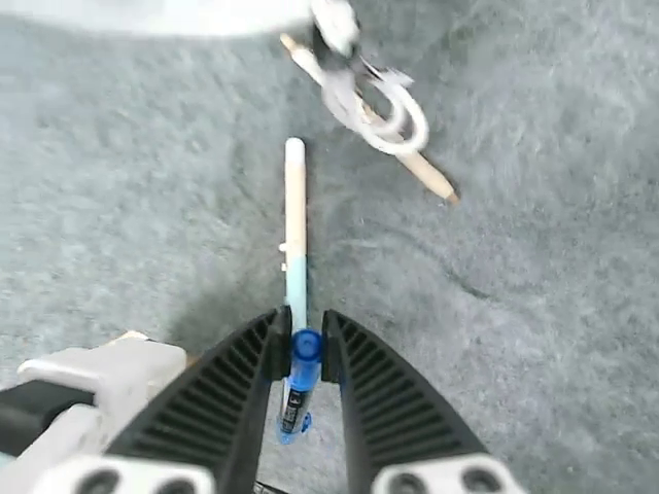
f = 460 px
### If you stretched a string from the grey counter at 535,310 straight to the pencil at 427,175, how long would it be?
10 centimeters.

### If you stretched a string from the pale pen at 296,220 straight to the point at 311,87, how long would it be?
8 centimeters.

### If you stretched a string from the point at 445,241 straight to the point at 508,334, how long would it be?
6 centimeters.

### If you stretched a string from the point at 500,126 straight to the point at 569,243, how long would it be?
8 centimeters.

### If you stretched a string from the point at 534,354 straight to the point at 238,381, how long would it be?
21 centimeters.

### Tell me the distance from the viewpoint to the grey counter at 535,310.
26 centimeters.

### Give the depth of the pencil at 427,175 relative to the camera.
27 centimeters.

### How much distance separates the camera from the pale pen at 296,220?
28 centimeters.

